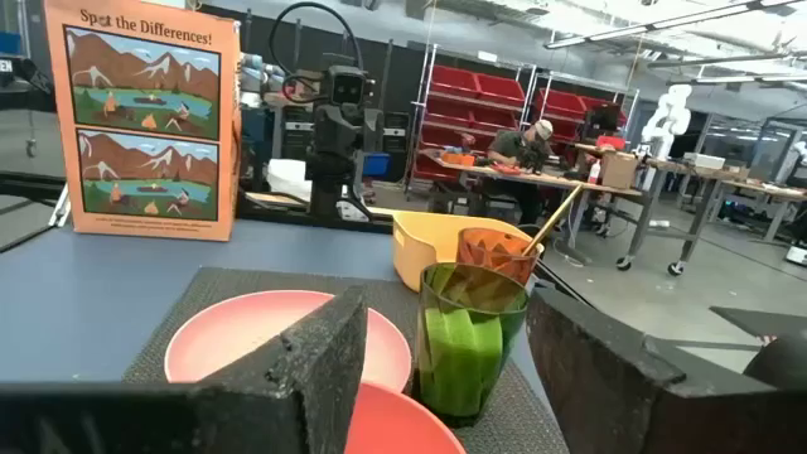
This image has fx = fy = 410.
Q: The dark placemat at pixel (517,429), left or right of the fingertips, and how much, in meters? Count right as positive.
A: 0.082
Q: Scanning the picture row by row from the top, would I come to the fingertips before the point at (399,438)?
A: yes
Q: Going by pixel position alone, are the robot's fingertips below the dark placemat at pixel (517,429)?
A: no
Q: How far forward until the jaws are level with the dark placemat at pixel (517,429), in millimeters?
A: 159
